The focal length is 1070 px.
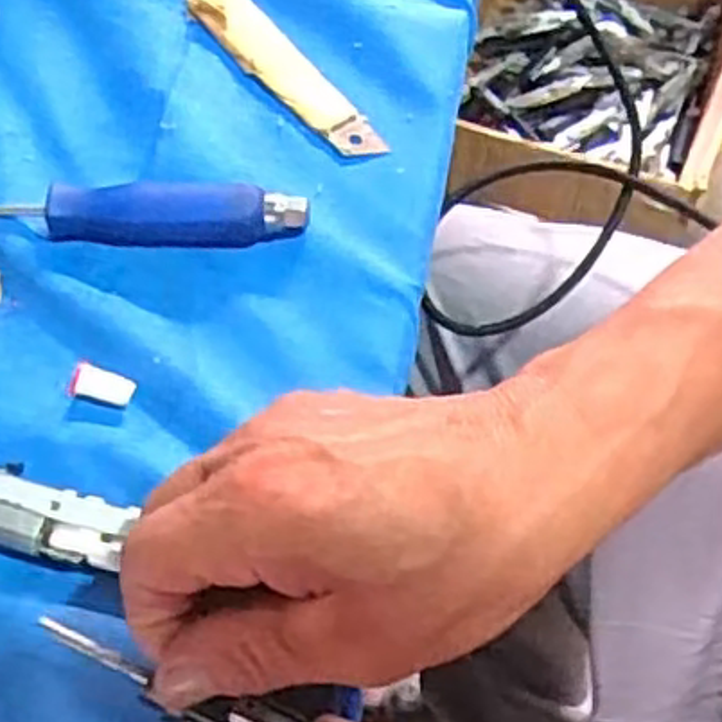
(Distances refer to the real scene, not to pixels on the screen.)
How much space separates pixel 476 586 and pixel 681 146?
3.114ft

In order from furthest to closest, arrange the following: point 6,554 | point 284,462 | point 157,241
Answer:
1. point 157,241
2. point 6,554
3. point 284,462

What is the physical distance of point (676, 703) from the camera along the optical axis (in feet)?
1.347

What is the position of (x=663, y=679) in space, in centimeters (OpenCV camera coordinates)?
(11.9, 12.4, 42.4)

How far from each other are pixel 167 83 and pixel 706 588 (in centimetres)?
29.3

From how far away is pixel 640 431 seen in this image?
27.2cm

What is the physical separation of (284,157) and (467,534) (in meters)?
0.197

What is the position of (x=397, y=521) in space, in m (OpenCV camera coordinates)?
(0.009, 0.037, 0.258)

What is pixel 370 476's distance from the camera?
26.2 cm

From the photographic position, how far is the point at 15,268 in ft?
1.253

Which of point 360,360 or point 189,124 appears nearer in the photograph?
point 360,360

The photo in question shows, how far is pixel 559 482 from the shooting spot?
26.5 centimetres

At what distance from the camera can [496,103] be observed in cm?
113.0

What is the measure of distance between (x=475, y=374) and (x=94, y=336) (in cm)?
22.9

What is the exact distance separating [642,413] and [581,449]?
0.020 m

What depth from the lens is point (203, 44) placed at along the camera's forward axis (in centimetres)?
42.8

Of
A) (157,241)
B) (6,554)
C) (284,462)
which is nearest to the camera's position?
(284,462)

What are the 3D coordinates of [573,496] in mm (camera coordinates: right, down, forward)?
(53, 33, 265)

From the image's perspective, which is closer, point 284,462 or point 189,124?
point 284,462

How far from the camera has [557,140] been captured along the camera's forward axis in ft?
3.695

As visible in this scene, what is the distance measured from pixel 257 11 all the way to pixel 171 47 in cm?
4.0

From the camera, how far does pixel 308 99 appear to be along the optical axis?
41.5 cm

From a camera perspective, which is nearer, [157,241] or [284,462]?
[284,462]
